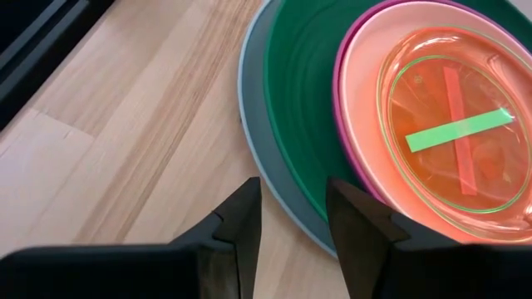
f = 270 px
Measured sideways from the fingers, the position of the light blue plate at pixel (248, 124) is 2 cm to the left.
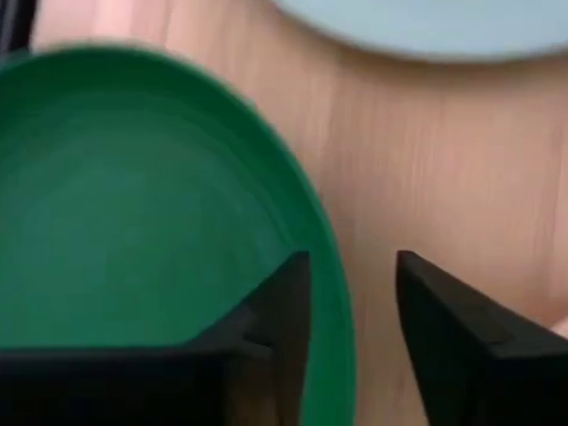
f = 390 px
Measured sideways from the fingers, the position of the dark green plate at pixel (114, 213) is 10 cm to the left.
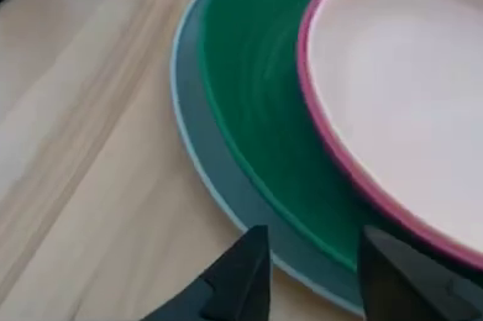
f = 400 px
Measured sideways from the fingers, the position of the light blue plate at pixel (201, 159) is 4 cm to the left.
